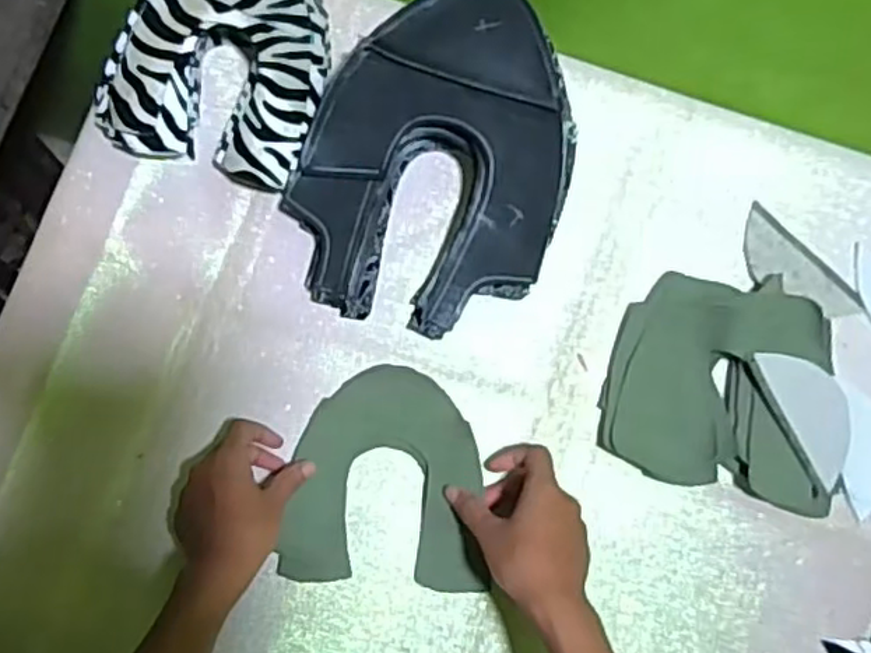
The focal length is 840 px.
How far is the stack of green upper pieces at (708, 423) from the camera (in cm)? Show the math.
Edges: (683, 273), (683, 487)
True span ≈ 15.4 cm
Span in pixels = 487 - 273 = 214 px
Depth = focal length × true span / span in pixels = 840 × 15.4 / 214 = 60.4 cm
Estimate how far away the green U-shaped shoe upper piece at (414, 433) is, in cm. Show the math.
Edges: (417, 371), (417, 584)
True span ≈ 16.0 cm
Span in pixels = 584 - 371 = 213 px
Depth = focal length × true span / span in pixels = 840 × 16.0 / 213 = 63.1 cm
